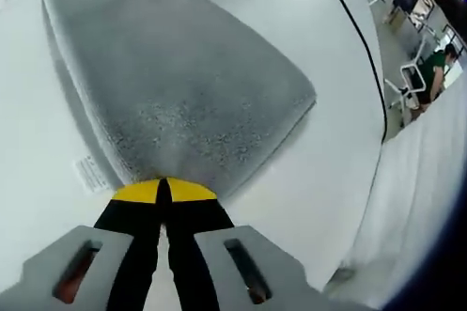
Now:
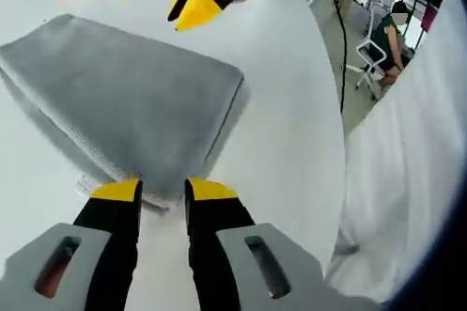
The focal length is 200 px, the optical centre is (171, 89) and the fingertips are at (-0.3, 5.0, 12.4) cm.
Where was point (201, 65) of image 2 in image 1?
[267, 56]
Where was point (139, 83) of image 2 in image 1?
[188, 57]
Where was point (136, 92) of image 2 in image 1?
[182, 67]
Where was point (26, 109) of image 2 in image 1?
[55, 56]
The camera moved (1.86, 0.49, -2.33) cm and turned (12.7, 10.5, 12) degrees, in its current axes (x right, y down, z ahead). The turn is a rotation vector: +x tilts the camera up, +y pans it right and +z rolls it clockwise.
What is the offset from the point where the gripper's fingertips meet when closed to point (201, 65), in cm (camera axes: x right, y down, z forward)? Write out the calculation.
In image 1: (267, 56)
Lens distortion: too large to triangulate
Depth by eye ≈ 24.5 cm
Right of the camera = (x - centre x) · depth / focal length = (201 - 171) · 24.5 / 200 = 3.7 cm
Down from the camera = (y - centre y) · depth / focal length = (65 - 89) · 24.5 / 200 = -2.9 cm
Offset = (right, down, depth) - fingertips = (3.7, -2.9, 24.5) - (-0.3, 5.0, 12.4) = (4.0, -7.9, 12.1) cm
Is that point where the fingertips would close? no
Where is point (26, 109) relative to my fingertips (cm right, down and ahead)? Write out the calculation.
In image 1: (55, 56)
Lens distortion: too large to triangulate
Depth by eye ≈ 17.8 cm
Right of the camera ≈ -16.0 cm
Down from the camera ≈ 2.2 cm
Offset = (right, down, depth) - fingertips = (-16.0, 2.2, 17.8) - (-0.3, 5.0, 12.4) = (-15.7, -2.8, 5.4) cm
Is that point where the fingertips would close? no
